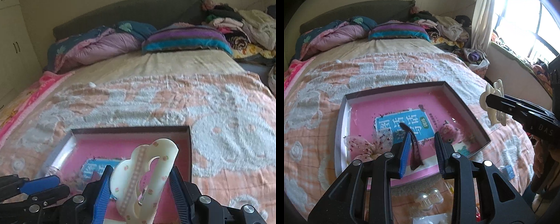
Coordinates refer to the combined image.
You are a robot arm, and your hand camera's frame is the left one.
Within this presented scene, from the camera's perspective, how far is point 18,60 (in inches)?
76.58

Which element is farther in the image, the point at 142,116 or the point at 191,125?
the point at 142,116

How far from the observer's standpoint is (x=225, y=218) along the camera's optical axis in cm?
5.4

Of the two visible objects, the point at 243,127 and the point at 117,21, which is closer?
the point at 243,127

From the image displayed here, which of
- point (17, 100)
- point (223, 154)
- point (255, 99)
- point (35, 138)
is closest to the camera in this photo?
point (223, 154)

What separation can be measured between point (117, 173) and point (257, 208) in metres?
0.225

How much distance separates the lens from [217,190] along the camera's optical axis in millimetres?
197

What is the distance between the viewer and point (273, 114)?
29.9 cm

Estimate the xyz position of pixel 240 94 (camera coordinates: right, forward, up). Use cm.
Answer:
(32.1, 40.6, 6.6)

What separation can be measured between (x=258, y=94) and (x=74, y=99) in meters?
0.711

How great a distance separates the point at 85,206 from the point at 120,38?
1263 millimetres

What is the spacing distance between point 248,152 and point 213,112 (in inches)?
6.17

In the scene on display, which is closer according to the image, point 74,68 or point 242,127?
point 242,127

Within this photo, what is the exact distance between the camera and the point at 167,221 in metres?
0.176

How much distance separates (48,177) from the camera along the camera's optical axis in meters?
0.167

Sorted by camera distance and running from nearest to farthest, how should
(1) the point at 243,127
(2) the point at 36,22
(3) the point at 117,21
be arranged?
1. (1) the point at 243,127
2. (3) the point at 117,21
3. (2) the point at 36,22

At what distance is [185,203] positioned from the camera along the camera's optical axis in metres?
0.069

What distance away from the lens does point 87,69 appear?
1144mm

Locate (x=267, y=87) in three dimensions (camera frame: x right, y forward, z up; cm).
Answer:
(46.5, 40.6, 10.7)

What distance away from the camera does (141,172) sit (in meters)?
0.110

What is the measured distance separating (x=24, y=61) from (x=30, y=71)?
0.236 m

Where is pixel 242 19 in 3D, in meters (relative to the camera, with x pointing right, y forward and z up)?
(1.025, 1.075, 0.985)

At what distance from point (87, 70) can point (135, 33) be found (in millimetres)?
469
